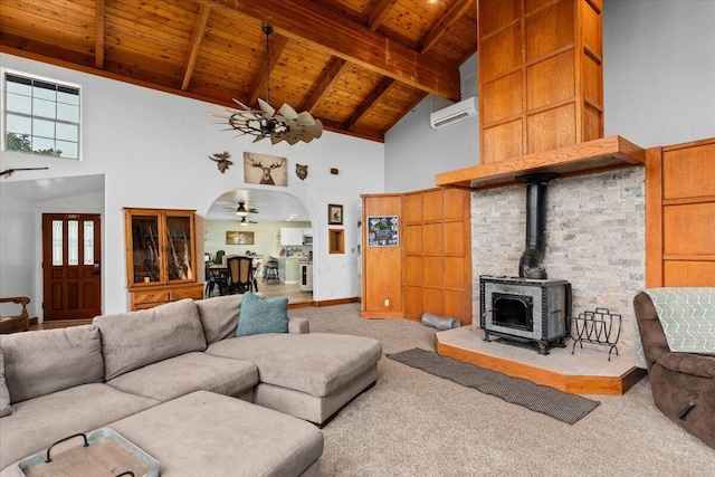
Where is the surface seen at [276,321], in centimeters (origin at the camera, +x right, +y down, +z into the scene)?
(-80, 82, 358)

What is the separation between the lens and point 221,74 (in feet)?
19.5

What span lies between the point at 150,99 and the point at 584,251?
6394mm

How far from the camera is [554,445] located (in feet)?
7.82

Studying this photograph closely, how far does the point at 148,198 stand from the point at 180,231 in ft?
2.41

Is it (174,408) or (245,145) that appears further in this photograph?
(245,145)

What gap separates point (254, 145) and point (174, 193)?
162 centimetres

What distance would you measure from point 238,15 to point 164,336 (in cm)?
356

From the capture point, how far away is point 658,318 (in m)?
2.95

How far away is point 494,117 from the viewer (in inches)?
168

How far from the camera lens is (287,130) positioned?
4.01 metres

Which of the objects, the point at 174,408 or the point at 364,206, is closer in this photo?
the point at 174,408

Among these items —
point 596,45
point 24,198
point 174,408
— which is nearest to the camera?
point 174,408

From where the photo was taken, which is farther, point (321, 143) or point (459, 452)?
point (321, 143)

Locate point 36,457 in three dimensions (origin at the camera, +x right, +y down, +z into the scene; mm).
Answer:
(-1264, 862, 1424)

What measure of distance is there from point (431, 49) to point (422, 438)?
19.0 ft

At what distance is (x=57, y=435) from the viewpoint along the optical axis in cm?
172

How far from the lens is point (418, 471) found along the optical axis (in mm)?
2125

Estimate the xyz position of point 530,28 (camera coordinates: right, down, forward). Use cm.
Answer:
(189, -230, 396)

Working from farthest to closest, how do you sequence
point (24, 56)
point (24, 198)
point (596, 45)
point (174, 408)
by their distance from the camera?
point (24, 198), point (24, 56), point (596, 45), point (174, 408)

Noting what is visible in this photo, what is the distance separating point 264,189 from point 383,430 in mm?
5144

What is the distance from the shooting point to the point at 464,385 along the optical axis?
3.38m

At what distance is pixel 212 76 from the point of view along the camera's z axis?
5.94m
